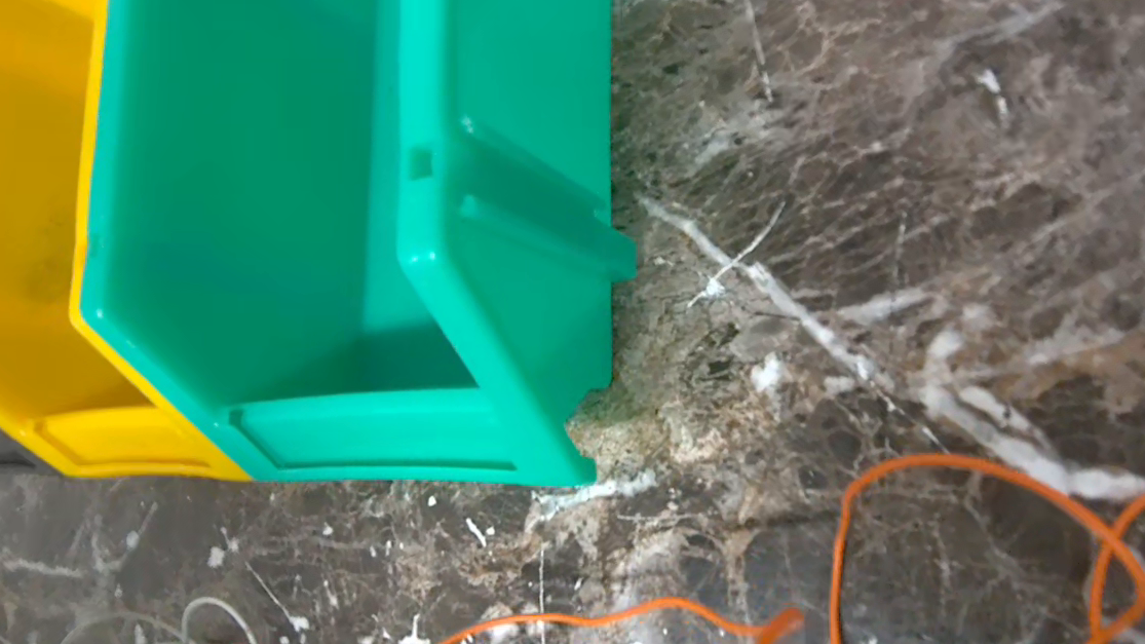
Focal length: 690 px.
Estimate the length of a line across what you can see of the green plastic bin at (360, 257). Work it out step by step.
Real span ≈ 13.0 cm
Edges: (97, 116), (609, 127)
Span in pixels = √((609 − 97)² + (127 − 116)²) = 512 px
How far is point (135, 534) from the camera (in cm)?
30.4
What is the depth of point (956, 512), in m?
0.152
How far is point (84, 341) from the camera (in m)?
0.266
